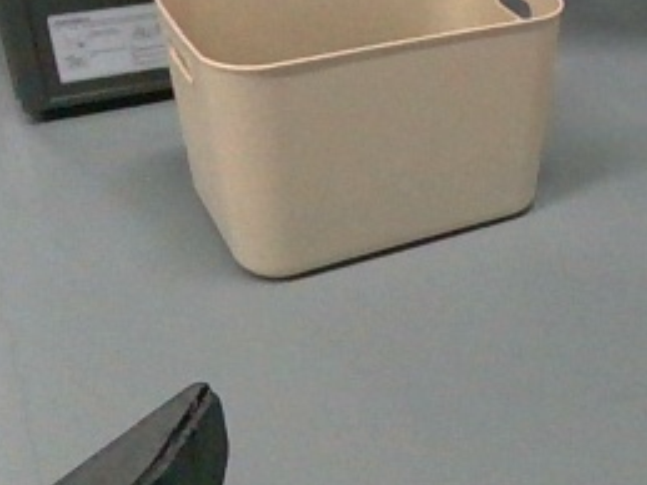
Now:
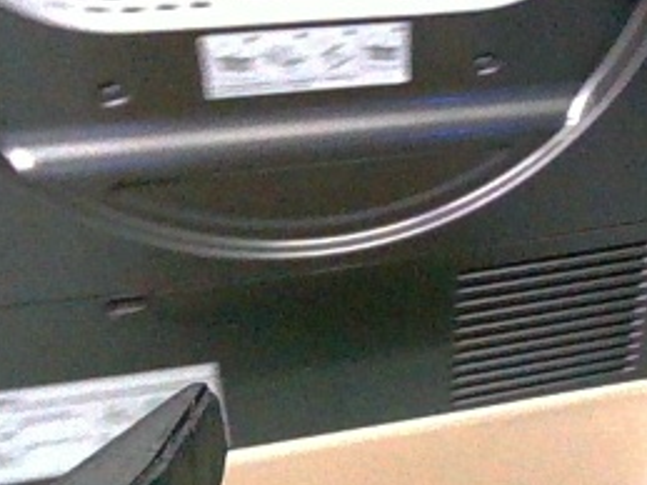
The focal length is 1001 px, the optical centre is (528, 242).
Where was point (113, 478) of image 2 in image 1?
on the gripper
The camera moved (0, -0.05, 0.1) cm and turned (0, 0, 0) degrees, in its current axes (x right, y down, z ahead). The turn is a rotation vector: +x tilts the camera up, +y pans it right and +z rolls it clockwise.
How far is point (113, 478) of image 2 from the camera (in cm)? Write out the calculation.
In image 1: it moves with the camera, so can't triangulate
Estimated depth ≈ 8.2 cm
